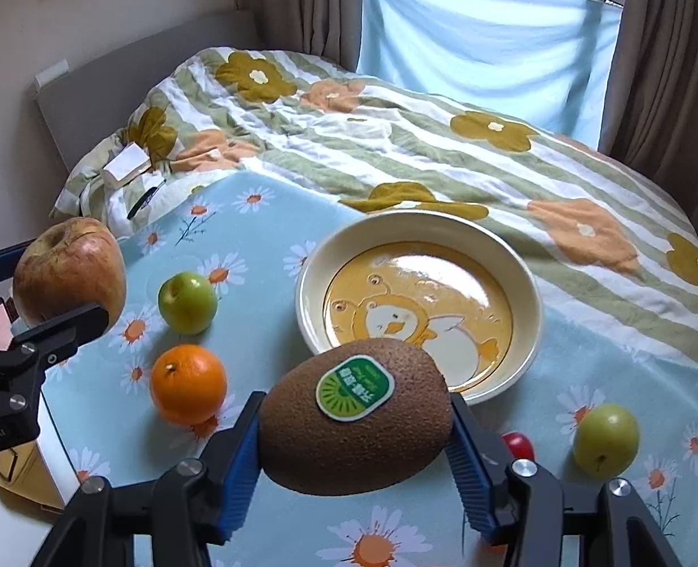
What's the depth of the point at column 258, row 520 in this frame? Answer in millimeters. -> 185 millimeters or so.
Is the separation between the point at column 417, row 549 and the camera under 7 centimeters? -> no
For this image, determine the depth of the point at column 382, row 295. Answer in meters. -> Roughly 0.301 meters from the viewpoint.
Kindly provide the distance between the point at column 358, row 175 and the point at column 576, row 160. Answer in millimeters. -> It comes to 664 millimeters.
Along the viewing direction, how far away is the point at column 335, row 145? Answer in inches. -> I'd estimate 35.2 inches.
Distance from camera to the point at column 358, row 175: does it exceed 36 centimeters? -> yes
